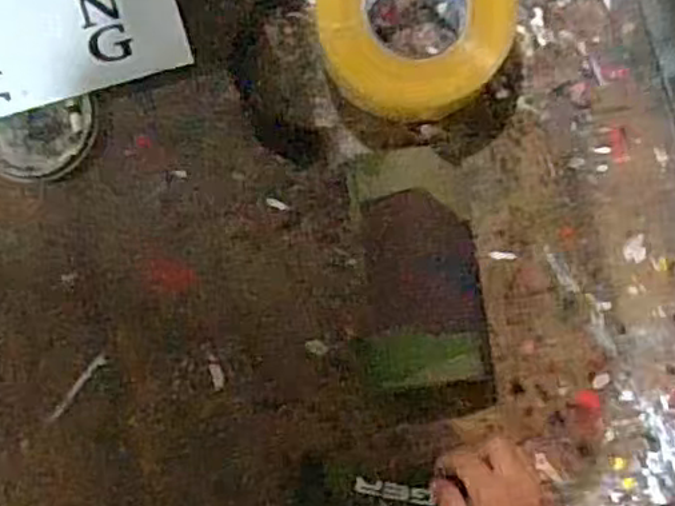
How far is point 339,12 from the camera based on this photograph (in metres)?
0.628

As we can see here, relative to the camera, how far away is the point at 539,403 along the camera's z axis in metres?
0.643

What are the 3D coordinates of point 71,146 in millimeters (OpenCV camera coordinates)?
(-213, -86, 659)

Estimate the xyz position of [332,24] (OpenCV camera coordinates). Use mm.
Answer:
(-4, -174, 628)

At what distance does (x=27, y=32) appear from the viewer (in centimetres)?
65.1

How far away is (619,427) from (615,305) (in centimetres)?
9.5

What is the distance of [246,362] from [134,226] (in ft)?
0.463

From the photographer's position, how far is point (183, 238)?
0.659m

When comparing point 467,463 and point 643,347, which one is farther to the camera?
point 643,347

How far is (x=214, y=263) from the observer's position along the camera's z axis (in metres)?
0.658

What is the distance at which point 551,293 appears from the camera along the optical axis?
25.71 inches

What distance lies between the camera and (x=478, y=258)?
649 mm

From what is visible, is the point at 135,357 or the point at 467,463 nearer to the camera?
the point at 467,463

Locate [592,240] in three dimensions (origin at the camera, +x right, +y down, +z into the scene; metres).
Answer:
(0.203, -0.010, 0.658)

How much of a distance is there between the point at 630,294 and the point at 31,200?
18.92 inches

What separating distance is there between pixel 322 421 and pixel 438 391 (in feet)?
0.306

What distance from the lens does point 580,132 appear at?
0.668 m

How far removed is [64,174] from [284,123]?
181mm

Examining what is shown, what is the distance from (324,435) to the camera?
0.646m

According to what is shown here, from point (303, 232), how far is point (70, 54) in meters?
0.233
